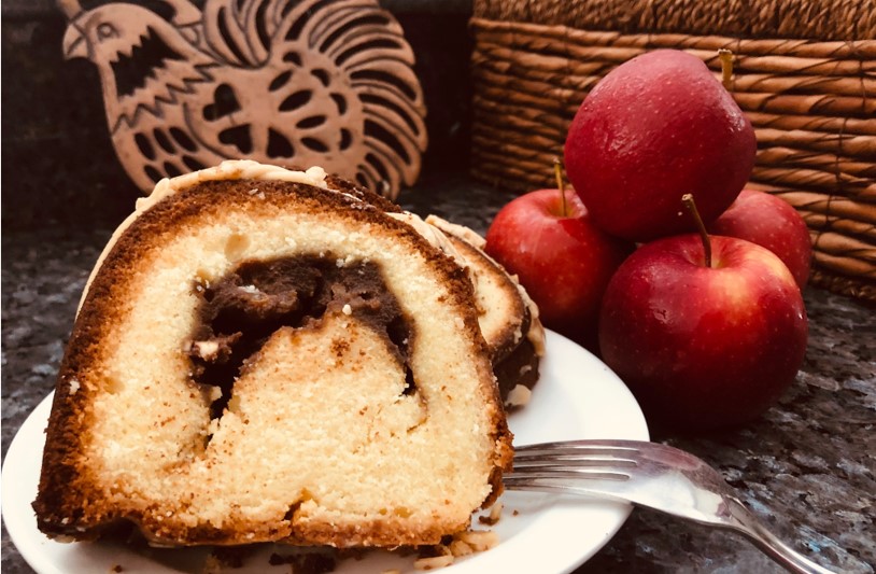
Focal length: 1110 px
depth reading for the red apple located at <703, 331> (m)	0.326
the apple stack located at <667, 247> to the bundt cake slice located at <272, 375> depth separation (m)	0.075
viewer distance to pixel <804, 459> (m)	0.323
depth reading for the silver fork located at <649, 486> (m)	0.270
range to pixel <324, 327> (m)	0.281
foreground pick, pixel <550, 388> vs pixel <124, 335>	pixel <124, 335>
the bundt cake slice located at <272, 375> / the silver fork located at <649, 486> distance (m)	0.096
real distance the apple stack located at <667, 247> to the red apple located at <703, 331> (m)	0.035
